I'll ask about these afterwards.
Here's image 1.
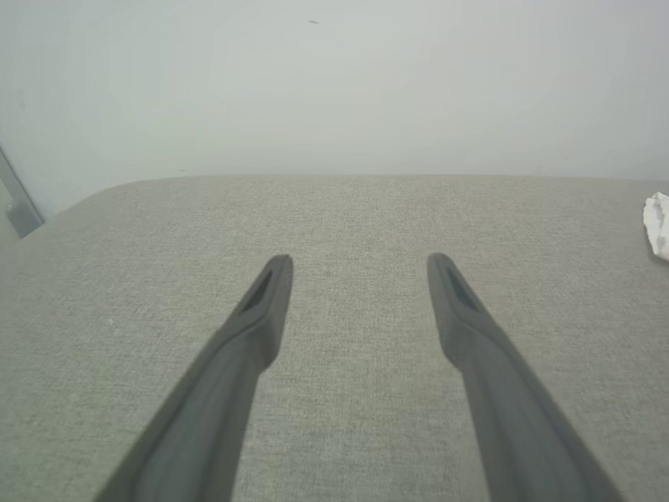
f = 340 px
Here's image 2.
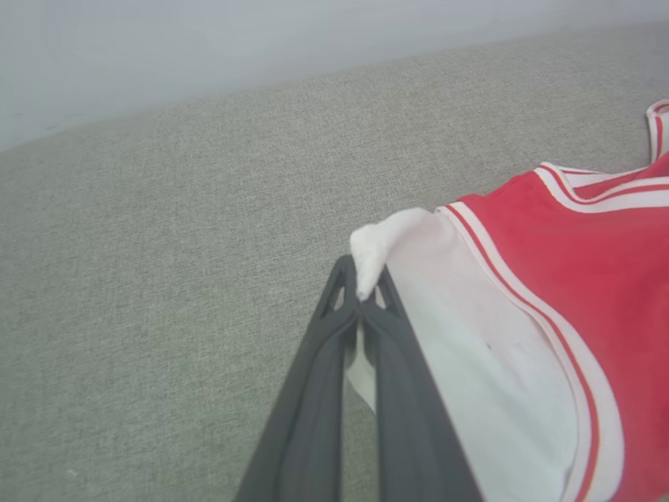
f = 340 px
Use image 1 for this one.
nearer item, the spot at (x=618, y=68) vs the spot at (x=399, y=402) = the spot at (x=399, y=402)
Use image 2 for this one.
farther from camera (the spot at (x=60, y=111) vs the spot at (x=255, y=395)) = the spot at (x=60, y=111)
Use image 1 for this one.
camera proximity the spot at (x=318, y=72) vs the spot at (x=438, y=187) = the spot at (x=438, y=187)
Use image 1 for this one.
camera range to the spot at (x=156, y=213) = 0.375 m
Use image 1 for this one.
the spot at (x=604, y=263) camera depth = 0.243 m
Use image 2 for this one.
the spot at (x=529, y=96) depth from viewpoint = 0.262 m
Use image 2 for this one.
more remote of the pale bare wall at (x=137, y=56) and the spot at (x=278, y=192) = the pale bare wall at (x=137, y=56)
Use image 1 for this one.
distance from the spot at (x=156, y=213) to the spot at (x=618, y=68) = 0.657 m
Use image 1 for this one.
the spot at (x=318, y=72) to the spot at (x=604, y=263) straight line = 0.459 m
